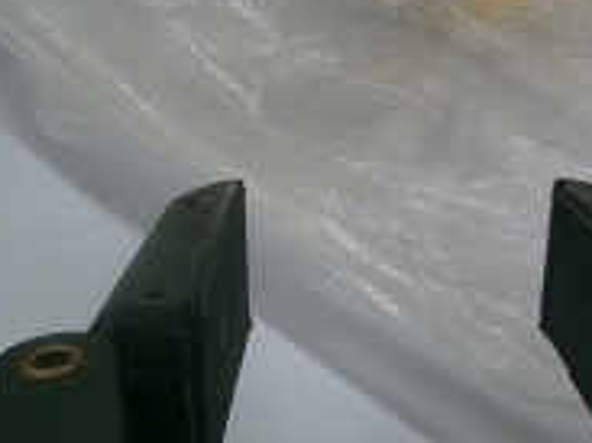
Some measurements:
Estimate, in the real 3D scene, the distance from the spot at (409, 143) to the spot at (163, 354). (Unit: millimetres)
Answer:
118 mm
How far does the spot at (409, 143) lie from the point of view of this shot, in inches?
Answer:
7.1 in
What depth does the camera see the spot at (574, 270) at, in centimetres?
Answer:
8.8 cm
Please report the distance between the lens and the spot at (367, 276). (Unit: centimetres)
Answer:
16.9 cm
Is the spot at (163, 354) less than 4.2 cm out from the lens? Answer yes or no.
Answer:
No
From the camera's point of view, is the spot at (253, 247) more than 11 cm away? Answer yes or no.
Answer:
Yes
